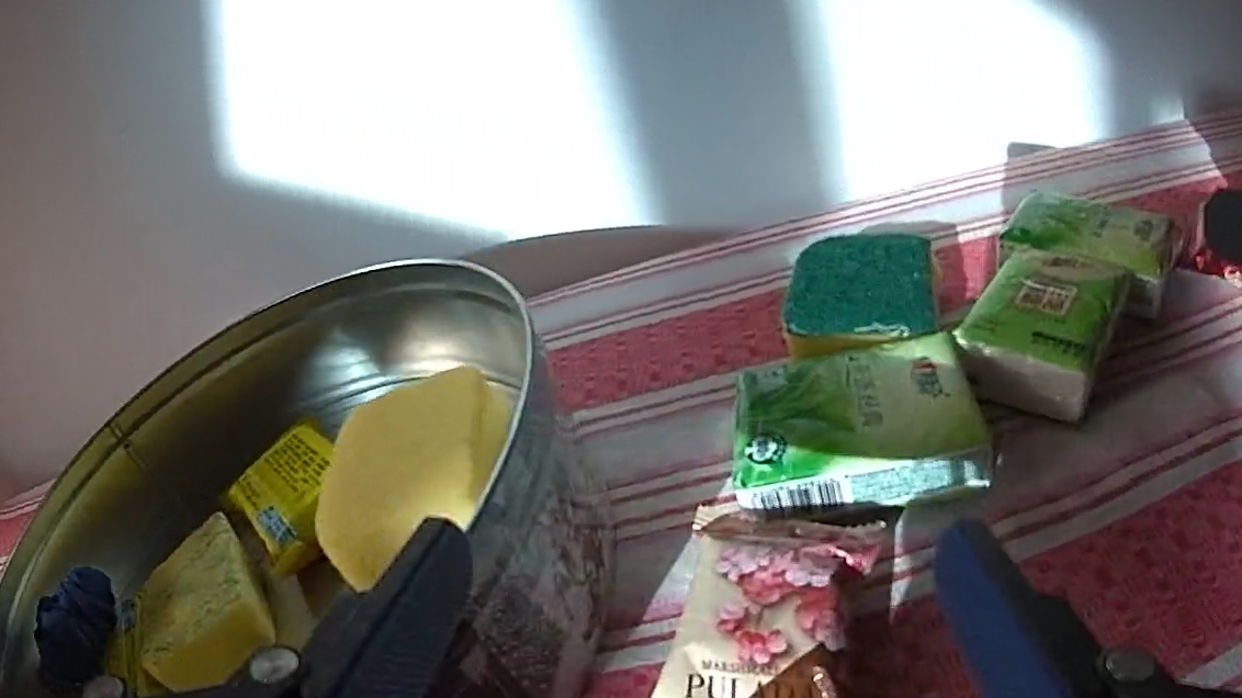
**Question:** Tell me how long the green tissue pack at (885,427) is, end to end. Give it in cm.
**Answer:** 7.0

